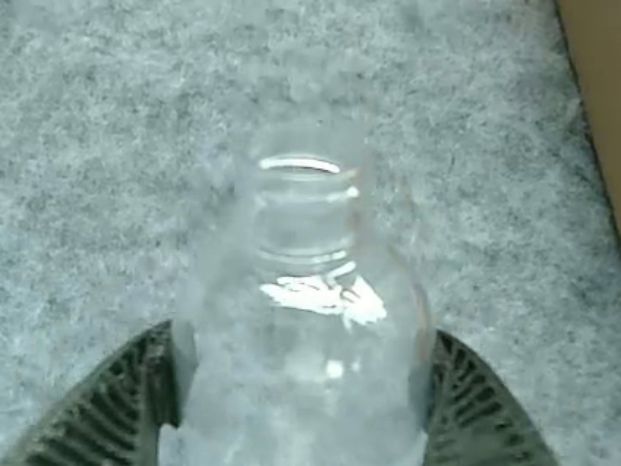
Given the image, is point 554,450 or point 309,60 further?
point 309,60

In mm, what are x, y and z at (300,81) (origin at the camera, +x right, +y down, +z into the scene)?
(-3, -44, 190)

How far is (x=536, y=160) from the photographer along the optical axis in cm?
18.8

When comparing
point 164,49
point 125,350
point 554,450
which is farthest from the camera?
point 164,49

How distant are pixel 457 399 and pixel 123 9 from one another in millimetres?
149

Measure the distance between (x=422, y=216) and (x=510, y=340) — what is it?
1.56 inches

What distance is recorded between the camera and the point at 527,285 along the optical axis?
0.179 meters

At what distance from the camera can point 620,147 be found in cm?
17.4

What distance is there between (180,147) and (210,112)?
1.3 cm

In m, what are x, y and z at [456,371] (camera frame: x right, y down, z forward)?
(0.025, 0.024, 0.116)

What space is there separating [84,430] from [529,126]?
0.147m

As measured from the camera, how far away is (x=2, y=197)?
17.6 centimetres

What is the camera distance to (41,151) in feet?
0.592

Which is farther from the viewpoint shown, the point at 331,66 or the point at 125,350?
the point at 331,66

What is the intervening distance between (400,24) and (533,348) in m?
0.099

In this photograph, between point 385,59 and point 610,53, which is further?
point 385,59

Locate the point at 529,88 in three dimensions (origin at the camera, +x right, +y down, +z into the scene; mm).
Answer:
(63, -42, 193)

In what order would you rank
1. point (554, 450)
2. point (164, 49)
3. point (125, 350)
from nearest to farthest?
1. point (125, 350)
2. point (554, 450)
3. point (164, 49)

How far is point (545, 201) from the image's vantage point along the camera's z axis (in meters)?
0.185

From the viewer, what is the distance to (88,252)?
175mm

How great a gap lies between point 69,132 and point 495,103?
12.1cm

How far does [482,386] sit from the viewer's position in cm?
11.1

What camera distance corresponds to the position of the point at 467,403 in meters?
0.107
